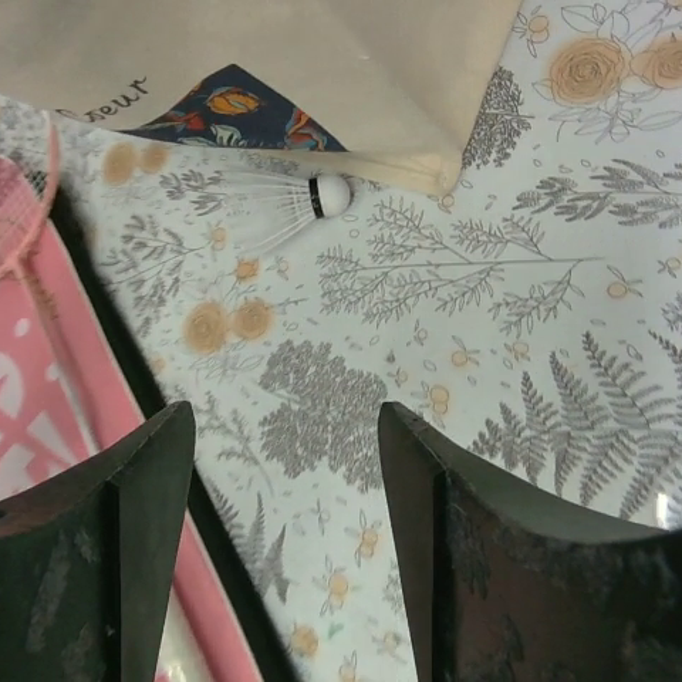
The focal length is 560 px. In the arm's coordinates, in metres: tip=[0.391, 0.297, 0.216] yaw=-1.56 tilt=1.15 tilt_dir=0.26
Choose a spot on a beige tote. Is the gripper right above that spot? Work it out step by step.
Beige tote: pixel (391, 74)
Spot straight below the gripper: (457, 444)
Gap right in the image ≈ 0.010 m (measured parallel to the ground, though from here the point appears left of the landing spot)
Gap up in the image ≈ 0.159 m
Image right, in the arm's axes = (cos(yaw), sin(yaw)) = (cos(-1.56), sin(-1.56)) = (0.011, -1.000)
Image up, in the arm's axes = (-sin(yaw), cos(yaw)) = (1.000, 0.011)
Move = gap right × image right + gap up × image up = 0.010 × (0.011, -1.000) + 0.159 × (1.000, 0.011) = (0.159, -0.008) m
Goal = tip + move = (0.391, 0.297) + (0.159, -0.008) = (0.550, 0.289) m
Length of the move = √(0.159² + (-0.008)²) = 0.159 m
Lined up (within 0.02 m)? 0.159 ≥ 0.02, so no
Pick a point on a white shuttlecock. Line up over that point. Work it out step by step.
White shuttlecock: pixel (277, 205)
Spot straight below the gripper: (457, 444)
Gap right in the image ≈ -0.111 m
Gap up in the image ≈ 0.171 m
Image right, in the arm's axes = (cos(yaw), sin(yaw)) = (cos(-1.56), sin(-1.56)) = (0.011, -1.000)
Image up, in the arm's axes = (-sin(yaw), cos(yaw)) = (1.000, 0.011)
Move = gap right × image right + gap up × image up = -0.111 × (0.011, -1.000) + 0.171 × (1.000, 0.011) = (0.170, 0.113) m
Goal = tip + move = (0.391, 0.297) + (0.170, 0.113) = (0.561, 0.410) m
Length of the move = √(0.170² + 0.113²) = 0.204 m
Lined up to begin with (within 0.02 m)? 0.204 ≥ 0.02, so no
